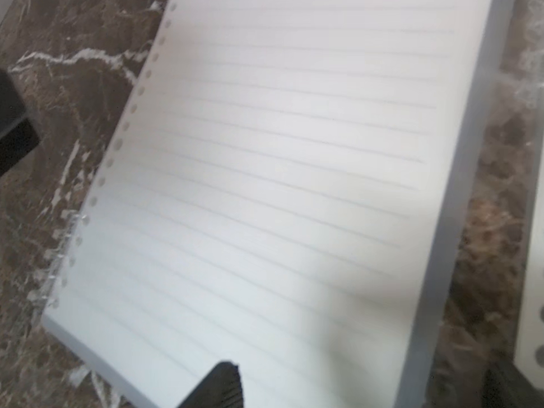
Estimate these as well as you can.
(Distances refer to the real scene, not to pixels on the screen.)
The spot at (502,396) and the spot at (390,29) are twelve centimetres apart.
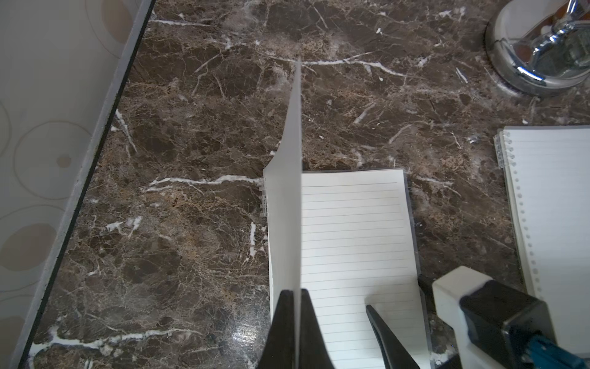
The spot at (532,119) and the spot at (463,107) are ten centimetres apart.
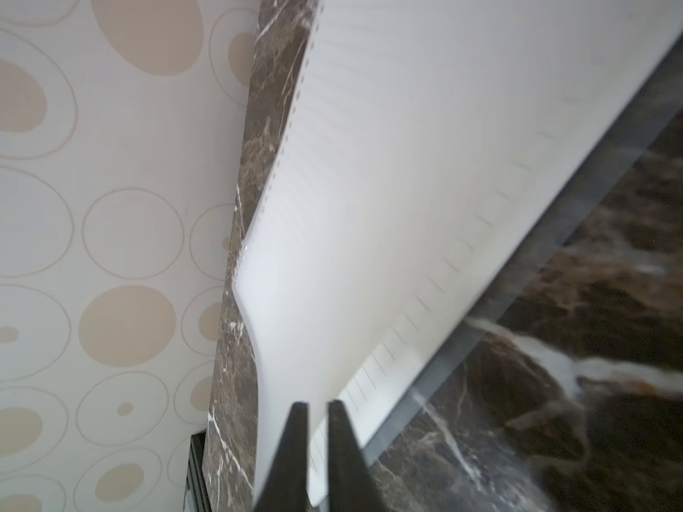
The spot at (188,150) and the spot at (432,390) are thirty-six centimetres apart.
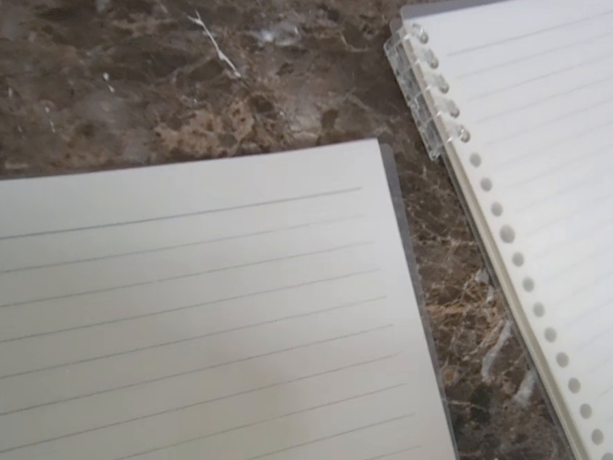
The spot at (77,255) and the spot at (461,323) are twelve centimetres apart.
